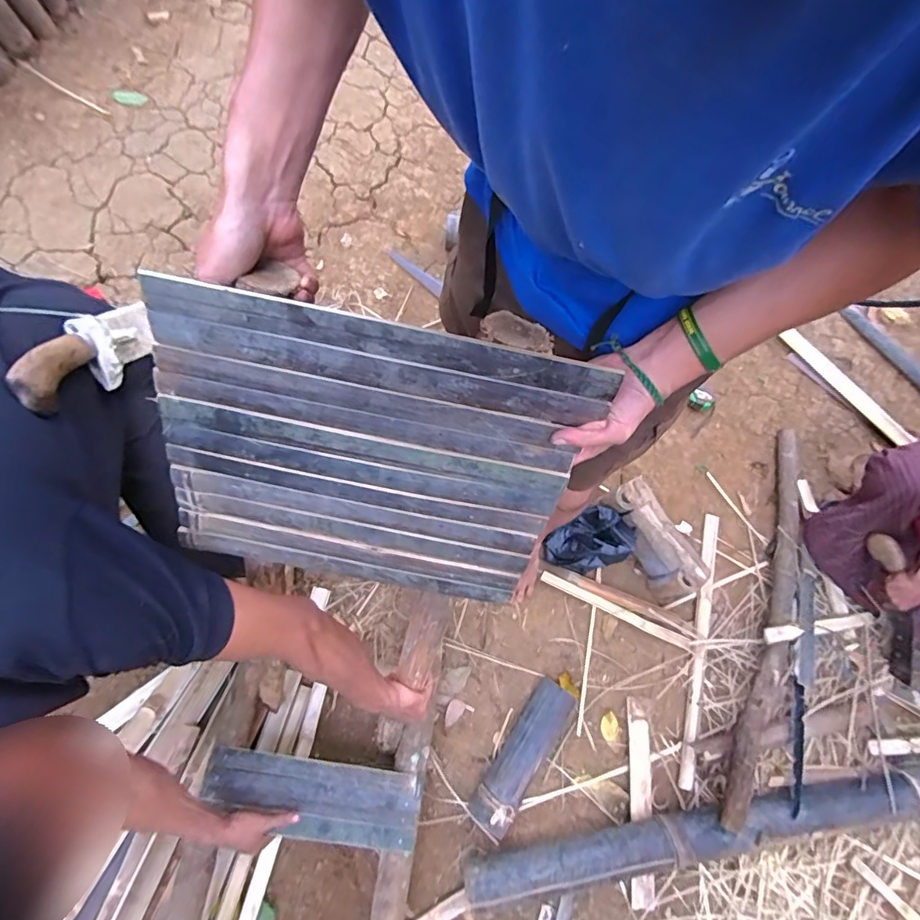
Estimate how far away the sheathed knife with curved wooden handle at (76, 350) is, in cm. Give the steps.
Edges: (8, 386), (151, 332)
Real size ≈ 20.2 cm
Size in the image = √((151 − 8)² + (386 − 332)²) = 153 px
Focal length ≈ 510 px
Depth = focal length × real size / size in the image = 510 × 20.2 / 153 = 67.3 cm
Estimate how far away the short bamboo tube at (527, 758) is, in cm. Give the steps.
Edges: (563, 687), (481, 828)
Real size ≈ 34.9 cm
Size in the image = √((563 − 481)² + (828 − 687)²) = 163 px
Depth = focal length × real size / size in the image = 510 × 34.9 / 163 = 109.2 cm
